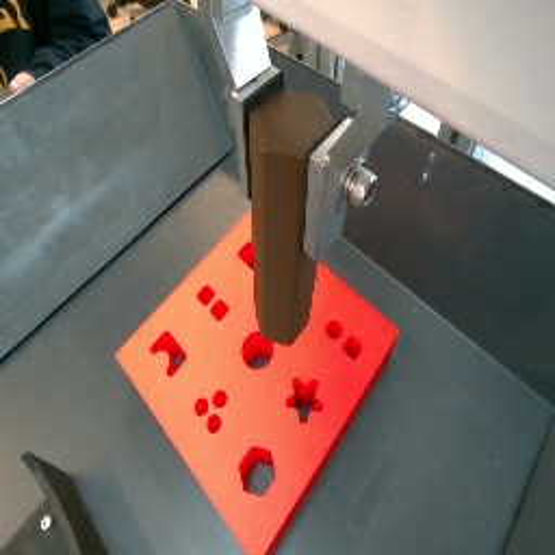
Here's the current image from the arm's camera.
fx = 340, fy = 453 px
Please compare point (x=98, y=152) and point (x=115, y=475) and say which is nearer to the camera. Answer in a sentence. In this photo, of point (x=98, y=152) and point (x=115, y=475), the one closer to the camera is point (x=115, y=475).
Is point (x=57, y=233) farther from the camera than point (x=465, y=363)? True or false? true
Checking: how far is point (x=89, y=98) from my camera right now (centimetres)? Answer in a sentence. Relative to the camera, point (x=89, y=98) sits at a depth of 50.4 centimetres.
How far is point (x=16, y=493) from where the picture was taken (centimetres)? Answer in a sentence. Judging by eye, point (x=16, y=493) is 37.4 centimetres from the camera.
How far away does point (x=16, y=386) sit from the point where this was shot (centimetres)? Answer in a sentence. The range from the camera to point (x=16, y=386) is 43.2 centimetres.
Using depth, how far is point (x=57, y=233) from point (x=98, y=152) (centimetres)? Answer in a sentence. The segment joining point (x=57, y=233) and point (x=98, y=152) has a length of 10.8 centimetres.
